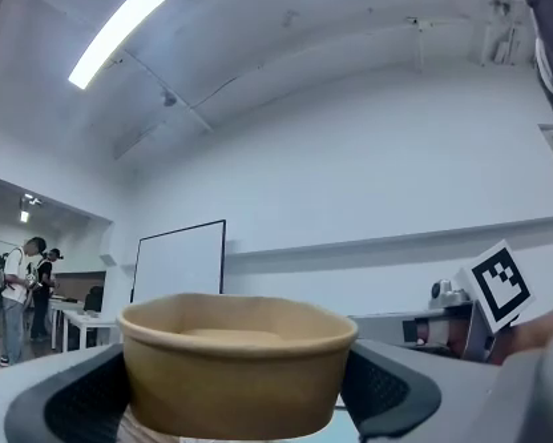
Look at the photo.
closer to camera (the spot at x=129, y=286 vs the spot at x=383, y=238) - The spot at x=383, y=238.
far object the spot at x=335, y=200 vs the spot at x=57, y=204 - The spot at x=57, y=204.
the spot at x=57, y=204 ↔ the spot at x=129, y=286 distance - 1.5m.
camera proximity the spot at x=126, y=144 vs the spot at x=190, y=220 - The spot at x=190, y=220.
the spot at x=89, y=178 distance from viewpoint - 2.1m.
